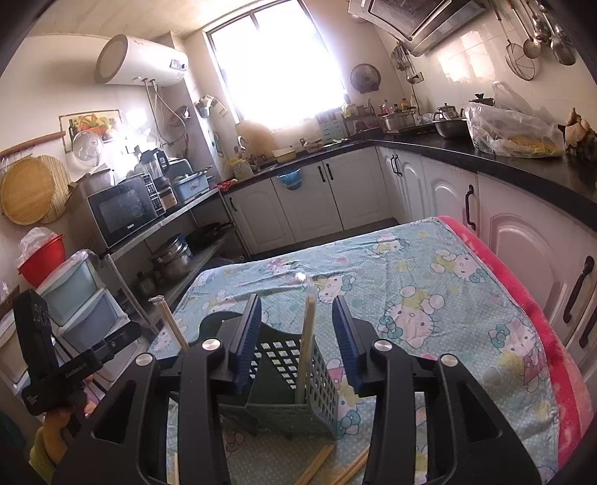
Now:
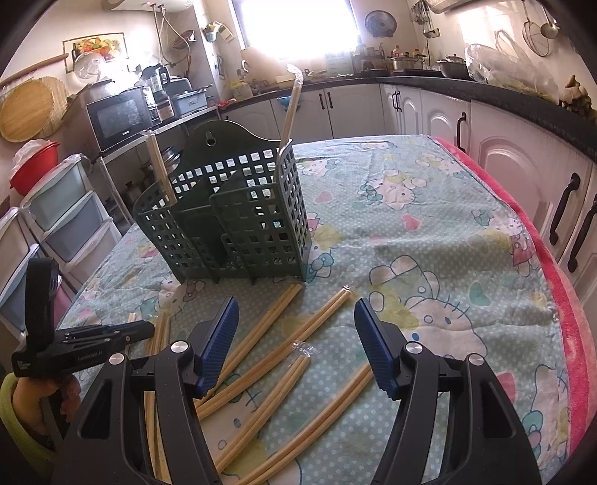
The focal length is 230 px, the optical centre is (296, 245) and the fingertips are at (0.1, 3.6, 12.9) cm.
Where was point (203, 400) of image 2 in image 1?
out of view
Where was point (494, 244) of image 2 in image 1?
[507, 373]
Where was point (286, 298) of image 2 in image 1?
[321, 456]
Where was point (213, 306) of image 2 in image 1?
[257, 460]
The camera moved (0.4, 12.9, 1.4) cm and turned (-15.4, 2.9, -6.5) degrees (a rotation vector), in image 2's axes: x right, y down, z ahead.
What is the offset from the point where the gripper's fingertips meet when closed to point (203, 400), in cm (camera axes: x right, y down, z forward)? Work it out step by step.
In image 1: out of view, so can't triangulate
Estimated depth ≈ 14.6 cm
Right of the camera ≈ -7.7 cm
Down from the camera ≈ 12.8 cm
From the fingertips = (right, down, depth) - fingertips = (-7.7, 12.8, 14.6) - (0.1, 3.6, 12.9) = (-7.8, 9.2, 1.7) cm
Would the fingertips close on that exact spot? no
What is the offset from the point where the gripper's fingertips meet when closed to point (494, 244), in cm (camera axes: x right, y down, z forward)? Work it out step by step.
In image 1: (507, 373)
Lens distortion: too large to triangulate
Estimated depth ≈ 18.3 cm
Right of the camera ≈ 21.8 cm
Down from the camera ≈ -0.1 cm
From the fingertips = (right, down, depth) - fingertips = (21.8, -0.1, 18.3) - (0.1, 3.6, 12.9) = (21.7, -3.7, 5.4) cm
Would the fingertips close on that exact spot? no
